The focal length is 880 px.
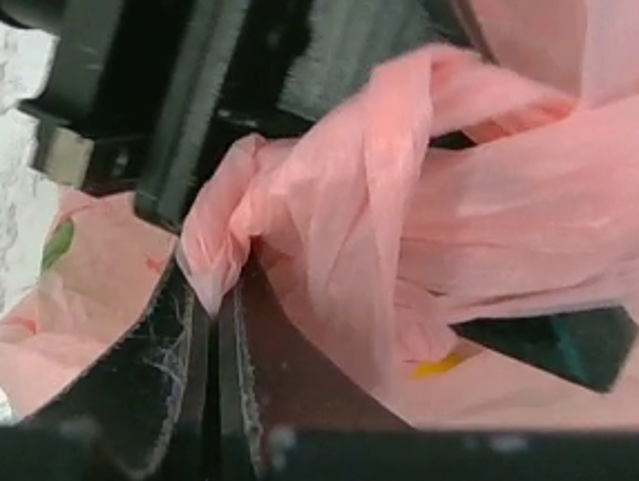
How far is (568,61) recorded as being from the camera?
16.5cm

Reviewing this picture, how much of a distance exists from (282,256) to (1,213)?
1.028 feet

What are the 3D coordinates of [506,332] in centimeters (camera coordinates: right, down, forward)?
(3.2, 1.5, 15.7)

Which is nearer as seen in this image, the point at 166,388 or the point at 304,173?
the point at 166,388

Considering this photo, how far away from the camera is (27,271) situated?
408mm

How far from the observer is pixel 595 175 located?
0.466 feet

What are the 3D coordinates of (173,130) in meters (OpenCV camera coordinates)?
(-0.025, -0.019, 0.149)

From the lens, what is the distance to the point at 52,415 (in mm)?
79

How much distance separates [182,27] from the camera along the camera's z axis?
0.148m

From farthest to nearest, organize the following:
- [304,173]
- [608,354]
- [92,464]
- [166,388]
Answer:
[608,354]
[304,173]
[166,388]
[92,464]

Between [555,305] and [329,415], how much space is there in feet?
0.257

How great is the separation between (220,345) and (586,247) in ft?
0.227

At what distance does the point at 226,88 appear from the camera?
5.76 inches

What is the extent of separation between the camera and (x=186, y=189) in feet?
0.493

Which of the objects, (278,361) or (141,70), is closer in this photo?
(278,361)

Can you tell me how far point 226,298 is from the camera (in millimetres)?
120

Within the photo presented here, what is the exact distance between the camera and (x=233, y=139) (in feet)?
0.497

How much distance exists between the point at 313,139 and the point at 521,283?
4.2 centimetres

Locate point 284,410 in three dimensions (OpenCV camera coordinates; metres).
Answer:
(-0.003, 0.016, 0.083)

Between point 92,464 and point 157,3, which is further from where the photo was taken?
point 157,3

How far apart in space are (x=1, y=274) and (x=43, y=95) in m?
0.291

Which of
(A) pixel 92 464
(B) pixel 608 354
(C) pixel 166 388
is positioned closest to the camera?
(A) pixel 92 464

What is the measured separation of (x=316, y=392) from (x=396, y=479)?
0.054 meters
